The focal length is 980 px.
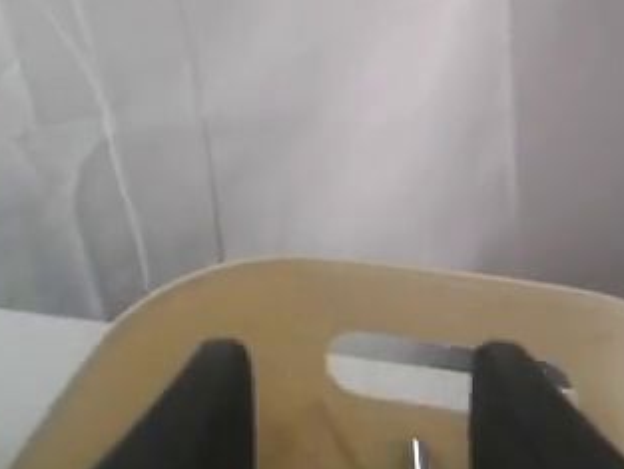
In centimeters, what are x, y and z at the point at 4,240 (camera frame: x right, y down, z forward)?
(-17.6, 0.3, 57.6)

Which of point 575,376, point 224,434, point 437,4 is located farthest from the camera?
point 437,4

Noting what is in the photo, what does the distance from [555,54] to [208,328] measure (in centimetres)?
20.0

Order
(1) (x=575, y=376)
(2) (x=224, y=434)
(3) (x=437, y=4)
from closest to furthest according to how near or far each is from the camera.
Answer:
(2) (x=224, y=434) → (1) (x=575, y=376) → (3) (x=437, y=4)

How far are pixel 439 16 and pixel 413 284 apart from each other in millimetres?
162

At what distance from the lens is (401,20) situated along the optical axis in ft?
1.398

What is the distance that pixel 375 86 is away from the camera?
44.9 centimetres

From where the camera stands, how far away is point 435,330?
0.306 m

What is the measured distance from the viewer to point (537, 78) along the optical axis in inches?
16.70

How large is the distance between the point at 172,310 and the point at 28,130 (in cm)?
25.5

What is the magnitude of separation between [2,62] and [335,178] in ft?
0.589

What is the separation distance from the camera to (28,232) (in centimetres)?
56.6

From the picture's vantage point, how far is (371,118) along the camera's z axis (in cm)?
46.0

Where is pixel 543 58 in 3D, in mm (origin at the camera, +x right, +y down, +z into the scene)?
(100, -76, 417)

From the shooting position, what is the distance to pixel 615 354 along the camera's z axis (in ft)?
0.914

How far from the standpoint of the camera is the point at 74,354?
50.9cm

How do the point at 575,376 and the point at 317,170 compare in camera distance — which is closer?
the point at 575,376

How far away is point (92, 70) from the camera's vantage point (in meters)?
0.489

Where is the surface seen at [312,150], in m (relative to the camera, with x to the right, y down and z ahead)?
(0.000, -0.041, 0.480)

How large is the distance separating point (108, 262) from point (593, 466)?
19.58 inches

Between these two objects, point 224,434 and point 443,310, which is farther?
point 443,310

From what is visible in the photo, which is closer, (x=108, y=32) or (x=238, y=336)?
(x=238, y=336)

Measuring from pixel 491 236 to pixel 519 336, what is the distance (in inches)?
7.40
